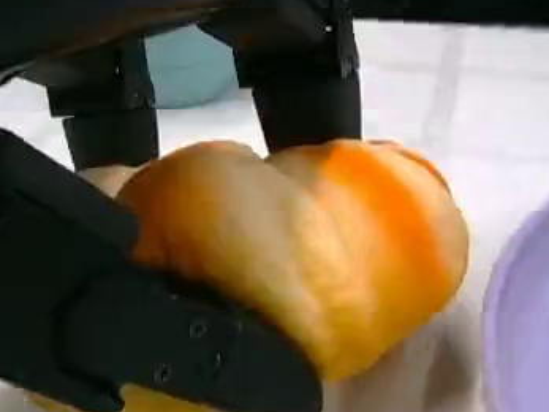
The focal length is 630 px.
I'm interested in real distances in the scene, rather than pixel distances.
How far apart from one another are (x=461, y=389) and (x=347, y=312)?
6.1 cm

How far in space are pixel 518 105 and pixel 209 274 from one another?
0.773ft

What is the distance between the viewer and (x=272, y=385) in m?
0.11

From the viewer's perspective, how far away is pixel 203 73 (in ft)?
0.96

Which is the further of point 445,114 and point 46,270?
point 445,114

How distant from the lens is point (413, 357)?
0.17m

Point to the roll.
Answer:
[299, 240]

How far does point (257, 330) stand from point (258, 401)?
1.3cm

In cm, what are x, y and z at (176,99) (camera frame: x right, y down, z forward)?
(-4.7, -5.2, 29.8)

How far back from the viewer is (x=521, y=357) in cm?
15.1

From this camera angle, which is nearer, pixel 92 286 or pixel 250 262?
pixel 92 286

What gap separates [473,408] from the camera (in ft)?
0.51

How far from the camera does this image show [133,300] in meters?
0.09

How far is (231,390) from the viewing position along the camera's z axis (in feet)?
0.35

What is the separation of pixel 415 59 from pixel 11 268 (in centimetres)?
30.7

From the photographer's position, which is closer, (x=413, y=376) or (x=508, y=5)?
(x=413, y=376)

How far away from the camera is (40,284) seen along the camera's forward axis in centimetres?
8.8

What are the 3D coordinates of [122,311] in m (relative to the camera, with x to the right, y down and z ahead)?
(-0.023, 0.016, 0.094)
